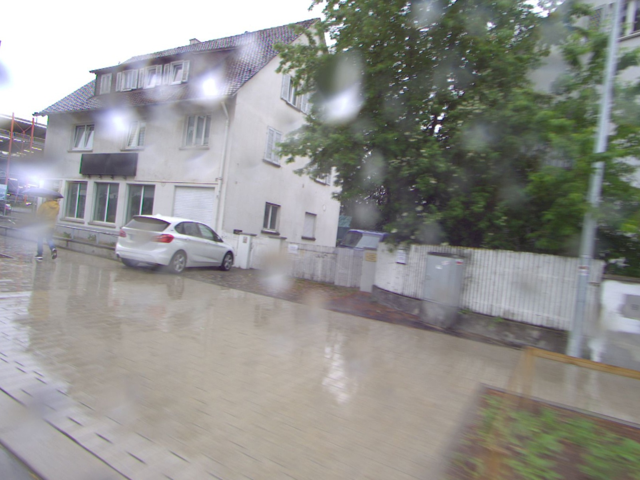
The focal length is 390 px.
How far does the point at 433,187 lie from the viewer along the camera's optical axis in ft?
27.0

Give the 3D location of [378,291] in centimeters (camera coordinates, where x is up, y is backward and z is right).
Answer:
(-131, -1039, 155)

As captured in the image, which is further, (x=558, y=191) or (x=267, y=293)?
(x=267, y=293)

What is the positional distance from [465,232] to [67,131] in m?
22.2

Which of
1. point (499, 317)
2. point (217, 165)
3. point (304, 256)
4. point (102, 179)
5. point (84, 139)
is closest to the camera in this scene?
point (499, 317)

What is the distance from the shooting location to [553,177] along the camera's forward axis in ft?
21.0

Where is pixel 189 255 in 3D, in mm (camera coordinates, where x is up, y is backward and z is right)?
(-442, -11613, -3808)

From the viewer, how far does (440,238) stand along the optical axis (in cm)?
877

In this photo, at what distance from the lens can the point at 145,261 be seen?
418 inches

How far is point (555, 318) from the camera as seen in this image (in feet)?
21.6

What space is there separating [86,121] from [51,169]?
384 cm

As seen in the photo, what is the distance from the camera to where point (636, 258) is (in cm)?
718

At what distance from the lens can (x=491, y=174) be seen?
25.9 ft

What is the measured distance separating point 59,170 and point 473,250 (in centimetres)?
2273

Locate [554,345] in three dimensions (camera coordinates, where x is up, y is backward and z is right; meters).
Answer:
(-1.67, -6.42, 3.89)

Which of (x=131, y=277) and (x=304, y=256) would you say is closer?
(x=131, y=277)

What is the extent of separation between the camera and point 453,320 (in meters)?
7.59

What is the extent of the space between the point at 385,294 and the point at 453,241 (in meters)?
2.12

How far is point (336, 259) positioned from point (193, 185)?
744cm

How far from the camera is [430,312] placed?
26.1 feet

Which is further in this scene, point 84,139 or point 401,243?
point 84,139

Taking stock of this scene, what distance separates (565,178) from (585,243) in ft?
4.51

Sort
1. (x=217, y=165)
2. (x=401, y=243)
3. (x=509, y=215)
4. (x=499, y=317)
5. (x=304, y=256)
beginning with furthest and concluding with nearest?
(x=217, y=165) > (x=304, y=256) > (x=401, y=243) > (x=509, y=215) > (x=499, y=317)
